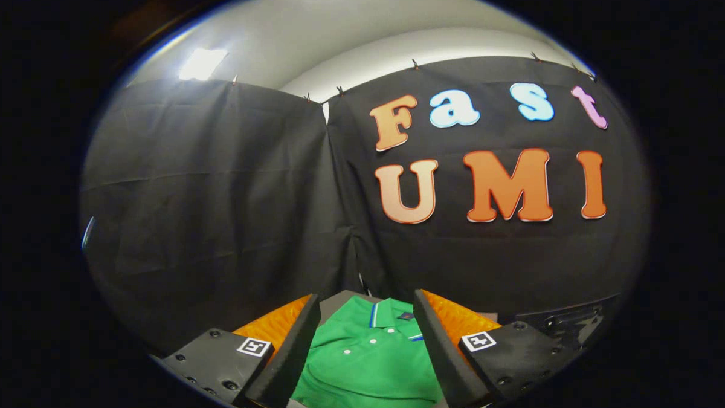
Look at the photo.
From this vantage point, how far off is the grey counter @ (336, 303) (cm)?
Depth: 46.7 cm.
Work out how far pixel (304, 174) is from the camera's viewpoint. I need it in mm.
It's roughly 931 mm from the lens.
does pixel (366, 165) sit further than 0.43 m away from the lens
Yep.
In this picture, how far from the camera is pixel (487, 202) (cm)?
Roughly 67.7 cm from the viewpoint.
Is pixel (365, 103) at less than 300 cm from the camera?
Yep.
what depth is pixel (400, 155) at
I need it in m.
0.916 m from the camera.
